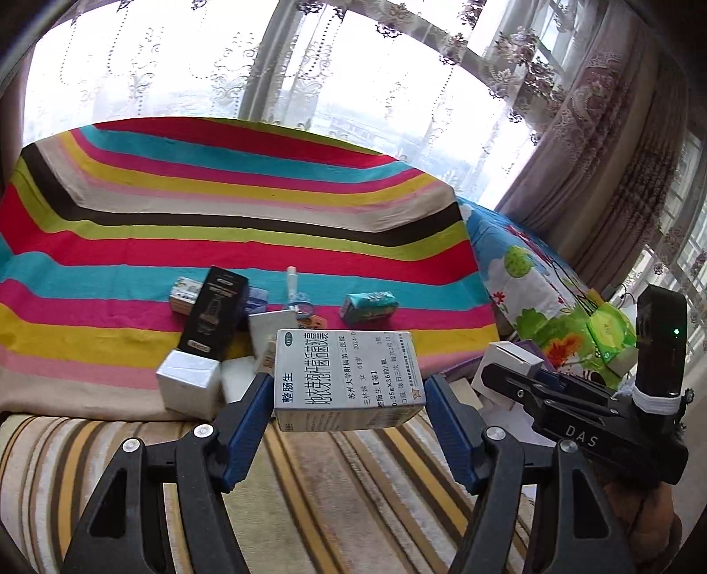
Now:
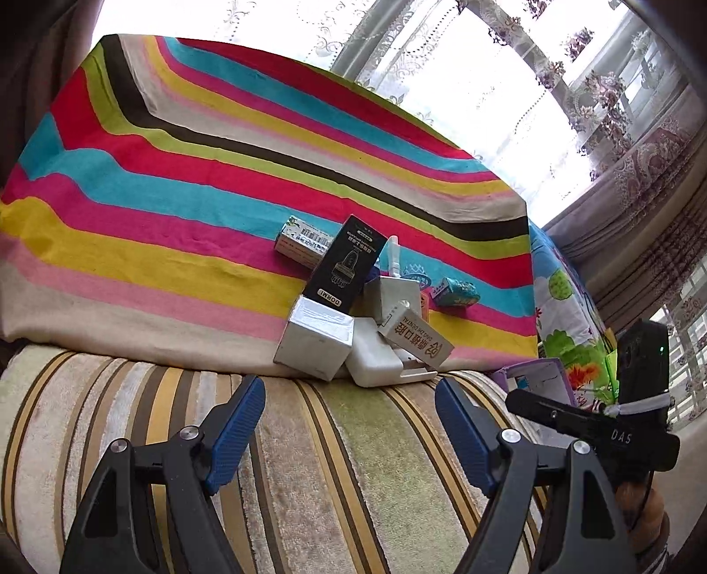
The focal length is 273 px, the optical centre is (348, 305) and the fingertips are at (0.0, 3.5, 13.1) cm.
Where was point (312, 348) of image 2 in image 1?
[183, 394]
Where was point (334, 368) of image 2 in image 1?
[207, 409]
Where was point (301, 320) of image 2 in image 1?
[167, 372]
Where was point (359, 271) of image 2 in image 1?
[226, 316]
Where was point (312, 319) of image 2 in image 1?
[177, 369]
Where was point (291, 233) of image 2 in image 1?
[178, 293]
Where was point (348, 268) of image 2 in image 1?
[212, 315]
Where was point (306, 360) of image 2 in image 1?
[185, 405]
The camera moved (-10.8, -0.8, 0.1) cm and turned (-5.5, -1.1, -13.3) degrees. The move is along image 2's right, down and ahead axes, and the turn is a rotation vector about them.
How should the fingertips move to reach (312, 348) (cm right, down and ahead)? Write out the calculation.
Match in image 1: (183, 394)
Lens distortion: too large to triangulate
Depth by eye: about 17.5 cm
Right of the camera = (x - centre x) * depth / focal length = (312 - 348) * 17.5 / 273 = -2.3 cm
Down from the camera = (y - centre y) * depth / focal length = (348 - 305) * 17.5 / 273 = 2.8 cm
From the fingertips = (right, down, depth) - fingertips = (-2.3, 2.8, 17.5) - (0.0, 3.5, 13.1) = (-2.3, -0.7, 4.4) cm
Would closing now pinch that exact spot? no
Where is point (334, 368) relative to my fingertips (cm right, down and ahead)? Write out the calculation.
Match in image 1: (207, 409)
Lens distortion: too large to triangulate
Depth by eye: about 18.1 cm
Right of the camera = (x - centre x) * depth / focal length = (334 - 348) * 18.1 / 273 = -0.9 cm
Down from the camera = (y - centre y) * depth / focal length = (368 - 305) * 18.1 / 273 = 4.2 cm
From the fingertips = (right, down, depth) - fingertips = (-0.9, 4.2, 18.1) - (0.0, 3.5, 13.1) = (-0.9, 0.7, 5.0) cm
Would closing now pinch that exact spot? no
